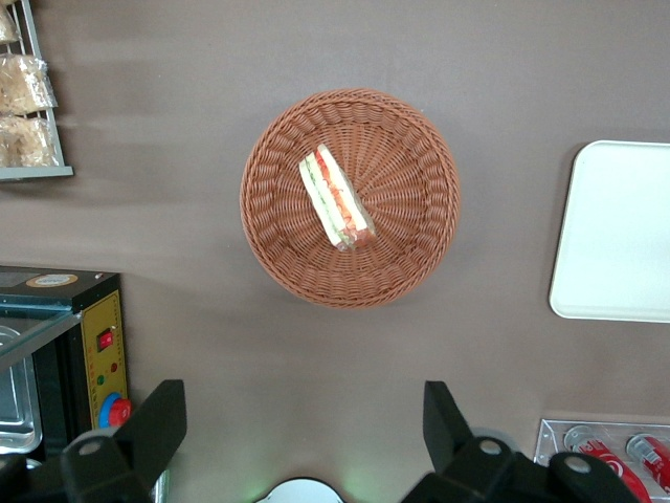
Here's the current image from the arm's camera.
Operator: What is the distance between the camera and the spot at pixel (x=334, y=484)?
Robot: Around 717 millimeters.
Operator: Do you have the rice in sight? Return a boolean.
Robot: false
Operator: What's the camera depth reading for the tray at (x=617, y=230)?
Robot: About 597 millimeters.
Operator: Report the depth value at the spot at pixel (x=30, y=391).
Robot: Estimated at 528 millimeters.
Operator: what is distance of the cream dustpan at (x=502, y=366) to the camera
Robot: This image doesn't seem to have a cream dustpan in it.
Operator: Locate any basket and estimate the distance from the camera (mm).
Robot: (x=408, y=190), 575 millimeters
